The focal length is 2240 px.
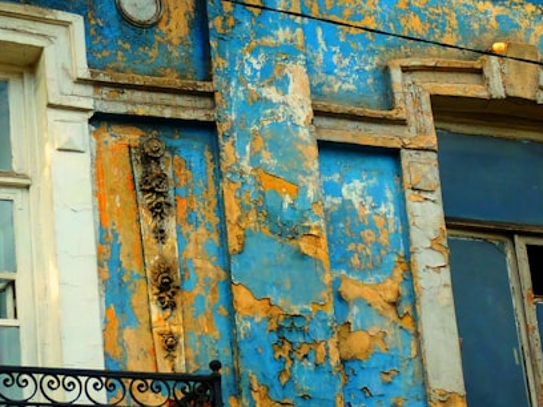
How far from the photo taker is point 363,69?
11016mm

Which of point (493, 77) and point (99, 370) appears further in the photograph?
point (493, 77)

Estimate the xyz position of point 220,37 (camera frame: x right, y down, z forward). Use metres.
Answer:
(-0.24, -0.79, 10.62)

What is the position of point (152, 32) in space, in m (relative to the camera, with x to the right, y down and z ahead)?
(-0.56, -0.81, 10.56)

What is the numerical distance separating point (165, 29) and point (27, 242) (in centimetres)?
128

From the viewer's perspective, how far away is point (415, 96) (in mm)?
11029

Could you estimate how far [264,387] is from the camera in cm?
996

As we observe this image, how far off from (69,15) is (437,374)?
2.38 meters

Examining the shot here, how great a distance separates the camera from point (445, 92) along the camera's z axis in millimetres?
11115

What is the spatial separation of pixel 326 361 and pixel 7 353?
1.44m

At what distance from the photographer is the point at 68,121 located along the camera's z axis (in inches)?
399

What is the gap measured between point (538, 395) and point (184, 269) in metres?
1.99

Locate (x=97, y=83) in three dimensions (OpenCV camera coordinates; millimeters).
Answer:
(-795, -551, 10243)

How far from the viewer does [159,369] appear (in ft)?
32.3

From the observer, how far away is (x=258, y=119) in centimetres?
1052

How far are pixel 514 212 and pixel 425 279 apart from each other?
3.03ft

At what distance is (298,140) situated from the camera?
10.6 meters

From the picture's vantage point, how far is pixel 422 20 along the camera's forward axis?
1129cm

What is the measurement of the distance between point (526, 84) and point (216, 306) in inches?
87.5

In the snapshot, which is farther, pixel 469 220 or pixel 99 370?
pixel 469 220
